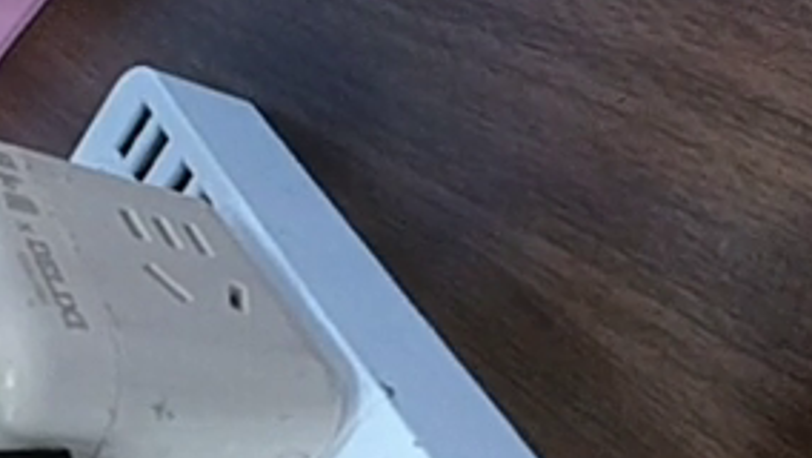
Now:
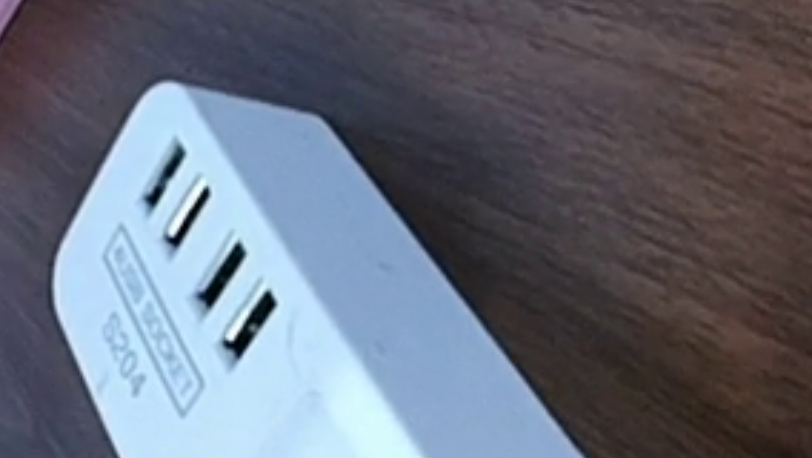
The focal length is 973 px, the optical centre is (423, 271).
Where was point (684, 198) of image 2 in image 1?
[591, 191]
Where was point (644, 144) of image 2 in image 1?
[565, 149]
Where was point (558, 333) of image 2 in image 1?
[490, 286]
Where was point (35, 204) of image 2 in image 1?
hidden
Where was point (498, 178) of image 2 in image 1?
[454, 168]
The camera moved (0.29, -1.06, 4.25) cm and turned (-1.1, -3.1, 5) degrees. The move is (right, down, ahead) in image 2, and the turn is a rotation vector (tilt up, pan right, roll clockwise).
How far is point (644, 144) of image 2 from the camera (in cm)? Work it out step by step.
Match in image 1: (565, 149)
Lens distortion: small
With the camera's turn undone = (565, 149) rotated by (1.1, 3.1, -5) degrees = (607, 114)
Disparity in x = 607 - 644 = -37 px
Pixels from centre = 607 - 423 = 184 px
Depth = (focal length * move right - pixels from centre * move ahead) / disparity = (973 * 0.29 - 184 * 4.25) / (-37) = (282.17 - 782) / (-37) = -499.83 / (-37) = 13.5 cm
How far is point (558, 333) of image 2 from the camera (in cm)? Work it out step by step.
Match in image 1: (490, 286)
Lens distortion: small
With the camera's turn undone = (490, 286) rotated by (1.1, 3.1, -5) degrees = (543, 259)
Disparity in y = 259 - 333 = -74 px
Pixels from centre = 259 - 271 = -12 px
Depth = (focal length * move down - pixels from centre * move ahead) / disparity = (973 * (-1.06) - (-12) * 4.25) / (-74) = (-1031.38 - (-51)) / (-74) = -980.38 / (-74) = 13.2 cm
